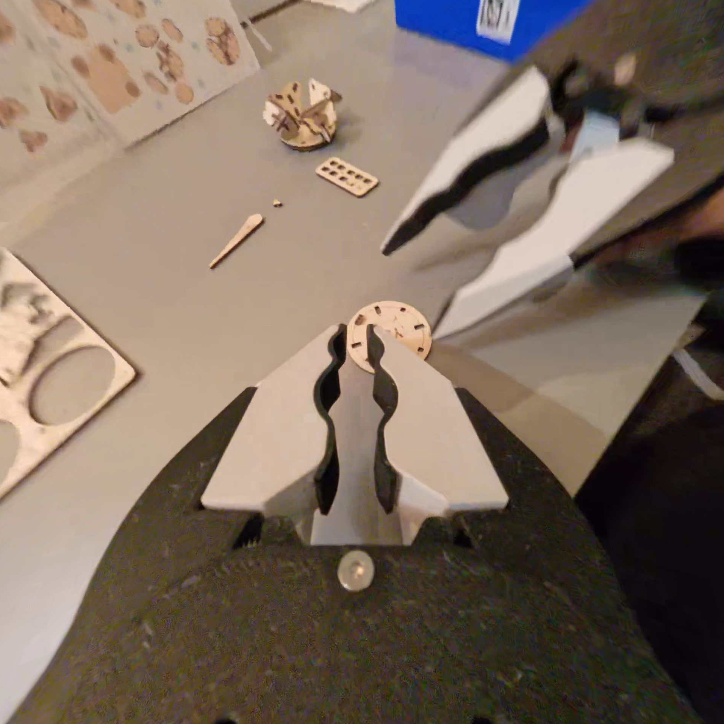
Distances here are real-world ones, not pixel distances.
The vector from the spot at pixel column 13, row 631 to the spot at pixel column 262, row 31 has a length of 60.4 centimeters.
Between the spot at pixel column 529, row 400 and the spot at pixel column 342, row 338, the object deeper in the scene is the spot at pixel column 529, row 400.
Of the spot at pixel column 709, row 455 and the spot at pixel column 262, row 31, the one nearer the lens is the spot at pixel column 709, row 455.
